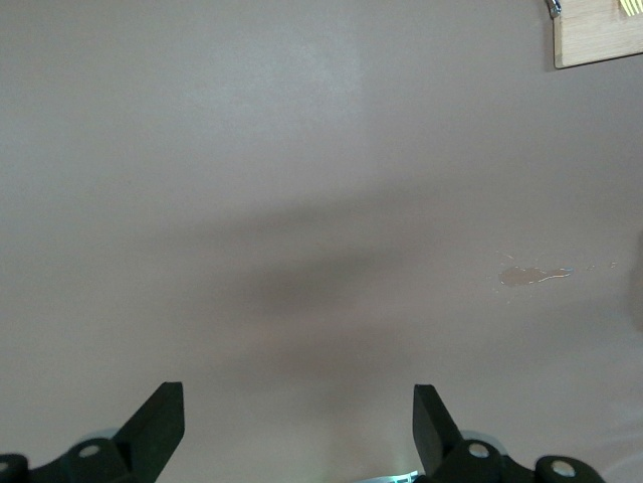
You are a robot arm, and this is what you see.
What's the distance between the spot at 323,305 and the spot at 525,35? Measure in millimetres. 442 millimetres
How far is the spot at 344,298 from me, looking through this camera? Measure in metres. 0.567 metres
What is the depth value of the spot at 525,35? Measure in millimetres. 486 millimetres
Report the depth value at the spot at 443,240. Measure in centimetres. 55.4 centimetres
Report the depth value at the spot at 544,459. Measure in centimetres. 9.9 centimetres
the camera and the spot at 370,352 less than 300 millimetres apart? no
